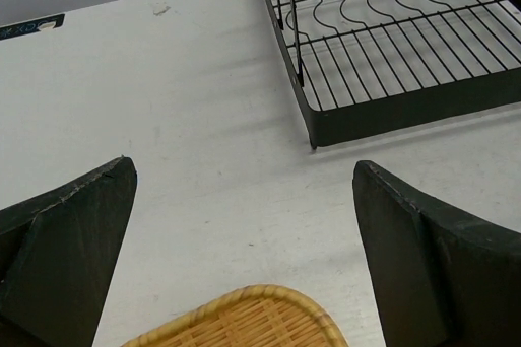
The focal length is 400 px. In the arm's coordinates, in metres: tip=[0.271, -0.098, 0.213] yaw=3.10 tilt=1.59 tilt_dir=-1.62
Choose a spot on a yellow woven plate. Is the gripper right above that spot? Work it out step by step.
Yellow woven plate: at (260, 323)
Going straight down, the gripper lands at: (277, 310)
Error right in the picture ~ -0.014 m
Error up in the picture ~ -0.007 m
Picture right, in the arm's axes = (cos(yaw), sin(yaw)) = (cos(3.10), sin(3.10)) = (-0.999, 0.042)
Picture up, in the arm's axes = (-sin(yaw), cos(yaw)) = (-0.042, -0.999)
Move = error right * picture right + error up * picture up = -0.014 * (-0.999, 0.042) + (-0.007) * (-0.042, -0.999) = (0.014, 0.006) m
Target = tip + move = (0.271, -0.098) + (0.014, 0.006) = (0.285, -0.092) m
Length of the move = sqrt(0.014**2 + 0.006**2) = 0.015 m
Lined up (within 0.02 m)? 0.015 < 0.02, so yes
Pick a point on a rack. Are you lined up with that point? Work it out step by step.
Rack: at (409, 20)
Going straight down, the gripper lands at: (277, 310)
Error right in the picture ~ 0.169 m
Error up in the picture ~ 0.319 m
Picture right, in the arm's axes = (cos(yaw), sin(yaw)) = (cos(3.10), sin(3.10)) = (-0.999, 0.042)
Picture up, in the arm's axes = (-sin(yaw), cos(yaw)) = (-0.042, -0.999)
Move = error right * picture right + error up * picture up = 0.169 * (-0.999, 0.042) + 0.319 * (-0.042, -0.999) = (-0.182, -0.312) m
Target = tip + move = (0.271, -0.098) + (-0.182, -0.312) = (0.089, -0.410) m
Length of the move = sqrt((-0.182)**2 + (-0.312)**2) = 0.361 m
Lined up (within 0.02 m)? 0.361 >= 0.02, so no
